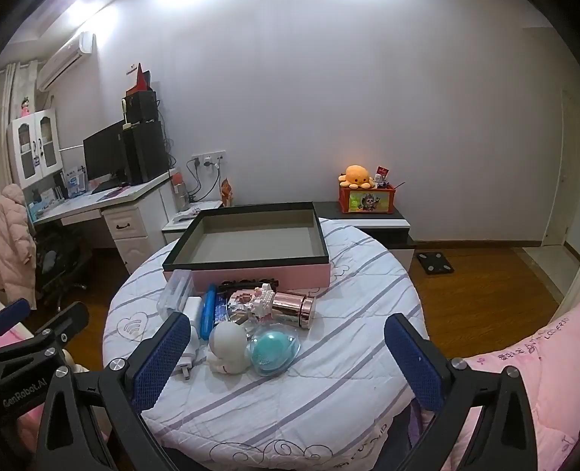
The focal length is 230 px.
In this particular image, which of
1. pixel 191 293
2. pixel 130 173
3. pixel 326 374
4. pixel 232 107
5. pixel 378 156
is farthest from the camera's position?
pixel 378 156

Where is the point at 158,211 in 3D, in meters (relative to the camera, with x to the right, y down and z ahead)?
(-0.801, -0.158, 1.252)

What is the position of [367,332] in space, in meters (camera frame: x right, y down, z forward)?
(0.106, 0.130, 0.283)

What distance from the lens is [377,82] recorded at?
1171 millimetres

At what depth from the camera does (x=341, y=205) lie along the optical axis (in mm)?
1441

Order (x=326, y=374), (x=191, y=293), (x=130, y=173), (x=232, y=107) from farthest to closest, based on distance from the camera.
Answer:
(x=232, y=107), (x=130, y=173), (x=191, y=293), (x=326, y=374)

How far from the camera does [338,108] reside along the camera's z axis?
50.42 inches

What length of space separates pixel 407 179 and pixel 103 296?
8.074 feet

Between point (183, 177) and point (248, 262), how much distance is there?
1428mm

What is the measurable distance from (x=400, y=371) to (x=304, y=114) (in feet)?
4.673

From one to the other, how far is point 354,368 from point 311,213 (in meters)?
0.387

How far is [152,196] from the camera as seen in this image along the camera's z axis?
1.184 m

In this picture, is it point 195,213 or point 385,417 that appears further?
point 195,213

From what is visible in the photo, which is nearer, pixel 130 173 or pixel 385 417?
pixel 385 417

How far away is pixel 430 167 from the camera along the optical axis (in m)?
1.410

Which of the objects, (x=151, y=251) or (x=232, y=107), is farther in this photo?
(x=232, y=107)

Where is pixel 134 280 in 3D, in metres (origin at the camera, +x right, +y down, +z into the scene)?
(-0.329, 0.090, 0.405)

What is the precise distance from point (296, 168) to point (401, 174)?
0.734 m

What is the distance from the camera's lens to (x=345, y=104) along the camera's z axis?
126.4cm

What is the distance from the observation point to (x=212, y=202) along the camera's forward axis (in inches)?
61.45

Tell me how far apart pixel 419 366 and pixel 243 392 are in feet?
0.733

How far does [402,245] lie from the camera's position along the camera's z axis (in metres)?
1.267

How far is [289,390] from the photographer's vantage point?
21.8 centimetres
